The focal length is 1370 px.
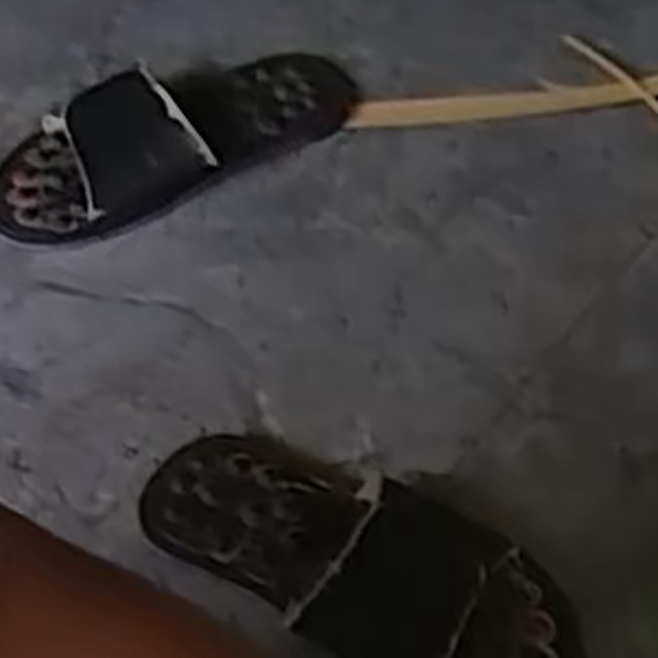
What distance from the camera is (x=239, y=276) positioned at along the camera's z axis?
0.956m

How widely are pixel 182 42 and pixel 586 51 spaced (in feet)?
1.069

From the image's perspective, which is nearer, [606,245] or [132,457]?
[132,457]

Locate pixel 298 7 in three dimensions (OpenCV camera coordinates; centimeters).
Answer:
(-2.5, -26.2, 115.7)

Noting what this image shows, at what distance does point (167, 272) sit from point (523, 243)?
25.1cm

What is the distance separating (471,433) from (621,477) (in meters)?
0.096

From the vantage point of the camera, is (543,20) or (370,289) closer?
(370,289)

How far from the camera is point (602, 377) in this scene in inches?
35.00

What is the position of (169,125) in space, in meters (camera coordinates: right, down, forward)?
(-0.114, -0.144, 0.998)

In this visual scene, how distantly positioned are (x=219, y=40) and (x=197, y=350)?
34.5 cm

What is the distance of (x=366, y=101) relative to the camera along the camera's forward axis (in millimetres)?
1073

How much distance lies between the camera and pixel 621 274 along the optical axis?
0.945 metres

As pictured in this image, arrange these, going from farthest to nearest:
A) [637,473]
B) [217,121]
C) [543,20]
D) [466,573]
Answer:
[543,20] → [217,121] → [637,473] → [466,573]

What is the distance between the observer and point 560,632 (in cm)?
75.3

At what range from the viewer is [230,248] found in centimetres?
97.4

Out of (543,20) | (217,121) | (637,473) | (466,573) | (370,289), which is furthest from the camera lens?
(543,20)

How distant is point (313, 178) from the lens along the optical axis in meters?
1.021

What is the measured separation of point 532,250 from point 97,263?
0.305m

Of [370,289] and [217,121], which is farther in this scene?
[217,121]

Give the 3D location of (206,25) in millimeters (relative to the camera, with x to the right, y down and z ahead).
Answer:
(-101, -249, 1160)

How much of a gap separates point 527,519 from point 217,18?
21.88 inches

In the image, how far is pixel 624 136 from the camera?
102.6 cm

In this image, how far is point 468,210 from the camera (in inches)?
39.12
